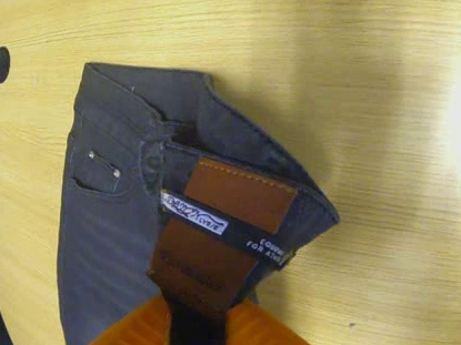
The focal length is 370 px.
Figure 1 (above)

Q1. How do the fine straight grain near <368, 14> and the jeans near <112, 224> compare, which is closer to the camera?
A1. fine straight grain

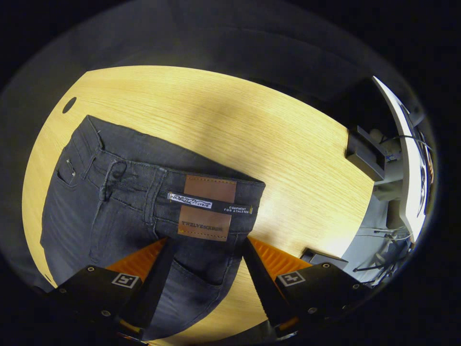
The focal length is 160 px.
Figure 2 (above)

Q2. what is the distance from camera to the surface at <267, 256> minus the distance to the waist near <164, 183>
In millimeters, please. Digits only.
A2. -40

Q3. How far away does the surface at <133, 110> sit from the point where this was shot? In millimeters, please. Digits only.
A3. 177

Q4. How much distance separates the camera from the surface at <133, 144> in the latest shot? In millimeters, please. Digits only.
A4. 160

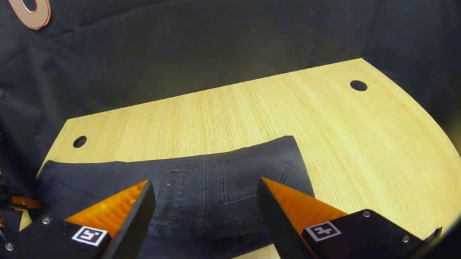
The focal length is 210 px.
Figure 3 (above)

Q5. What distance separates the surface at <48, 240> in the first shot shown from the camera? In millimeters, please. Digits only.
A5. 409

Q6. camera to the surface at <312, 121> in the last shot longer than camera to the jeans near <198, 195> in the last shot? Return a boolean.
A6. True

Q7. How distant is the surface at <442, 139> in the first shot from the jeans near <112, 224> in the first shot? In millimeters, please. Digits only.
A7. 290

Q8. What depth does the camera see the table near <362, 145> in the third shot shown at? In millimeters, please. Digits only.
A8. 377

